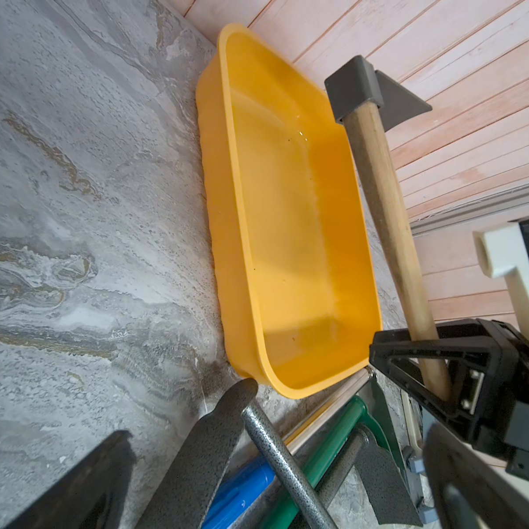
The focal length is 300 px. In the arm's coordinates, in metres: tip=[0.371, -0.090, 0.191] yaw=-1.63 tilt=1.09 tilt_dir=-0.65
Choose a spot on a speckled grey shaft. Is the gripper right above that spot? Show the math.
Speckled grey shaft: at (271, 447)
Where the gripper would land: (94, 411)
Error right in the image ≈ 0.137 m
Error up in the image ≈ -0.032 m
Image right, in the arm's axes = (cos(yaw), sin(yaw)) = (cos(-1.63), sin(-1.63)) = (-0.059, -0.998)
Image up, in the arm's axes = (-sin(yaw), cos(yaw)) = (0.998, -0.059)
Move = error right * image right + error up * image up = 0.137 * (-0.059, -0.998) + (-0.032) * (0.998, -0.059) = (-0.040, -0.135) m
Goal = tip + move = (0.371, -0.090) + (-0.040, -0.135) = (0.331, -0.225) m
Distance to move = sqrt((-0.040)^2 + (-0.135)^2) = 0.141 m
Lined up (within 0.02 m)? 0.141 >= 0.02, so no
